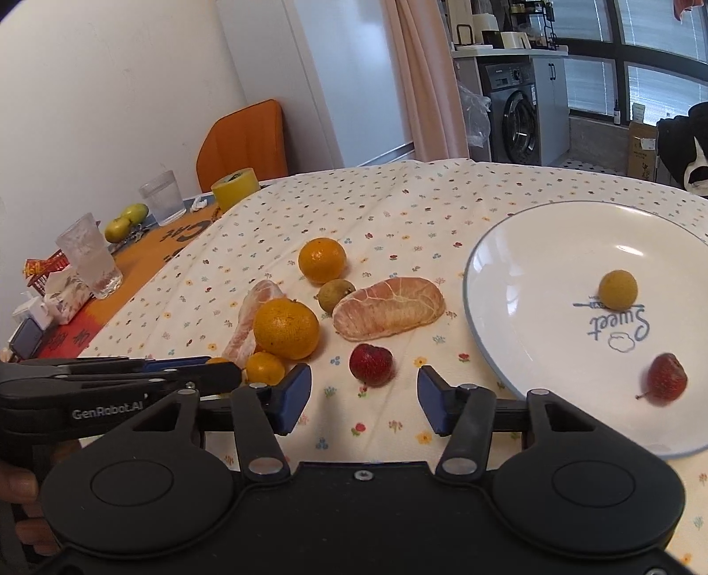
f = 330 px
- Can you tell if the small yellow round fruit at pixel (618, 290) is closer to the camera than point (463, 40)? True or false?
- True.
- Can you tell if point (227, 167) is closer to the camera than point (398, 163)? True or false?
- False.
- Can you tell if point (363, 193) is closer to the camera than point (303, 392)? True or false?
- False.
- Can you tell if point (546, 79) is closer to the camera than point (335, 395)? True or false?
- False.
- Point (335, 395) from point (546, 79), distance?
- It's about 2.285 m.
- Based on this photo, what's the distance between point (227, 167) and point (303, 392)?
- 1.221 m
